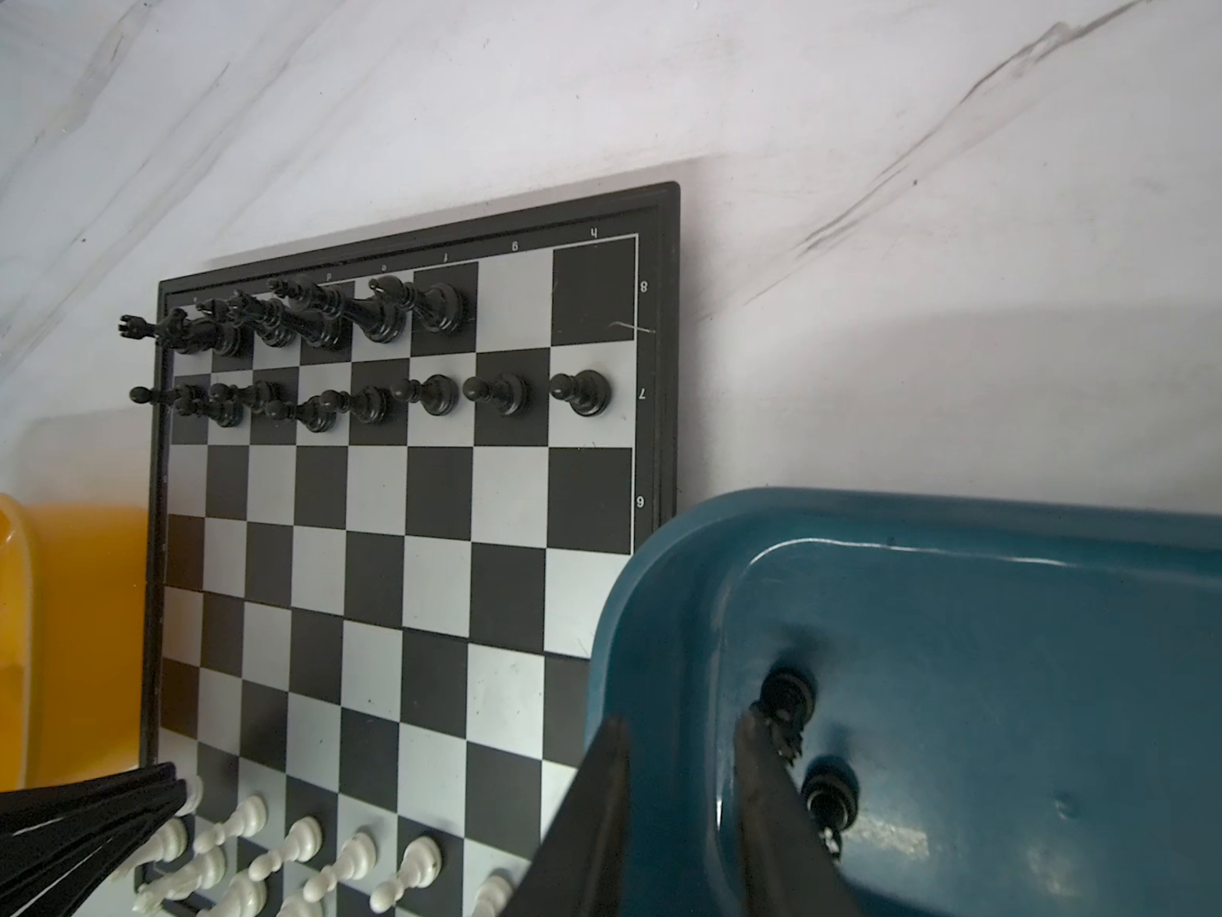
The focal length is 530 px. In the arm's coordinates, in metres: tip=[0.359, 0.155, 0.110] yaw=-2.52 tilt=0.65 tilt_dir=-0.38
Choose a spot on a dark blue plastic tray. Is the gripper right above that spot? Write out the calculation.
Dark blue plastic tray: at (1083, 649)
Spot straight below the gripper: (771, 617)
Offset right in the picture ≈ 0.089 m
Offset up in the picture ≈ -0.001 m
Picture right, in the arm's axes = (cos(yaw), sin(yaw)) = (cos(-2.52), sin(-2.52)) = (-0.813, -0.582)
Picture up, in the arm's axes = (-sin(yaw), cos(yaw)) = (0.582, -0.813)
Move = offset right × picture right + offset up × picture up = 0.089 × (-0.813, -0.582) + (-0.001) × (0.582, -0.813) = (-0.073, -0.051) m
Target = tip + move = (0.359, 0.155) + (-0.073, -0.051) = (0.286, 0.104) m
Length of the move = √((-0.073)² + (-0.051)²) = 0.089 m
Lined up (within 0.02 m)? 0.089 ≥ 0.02, so no
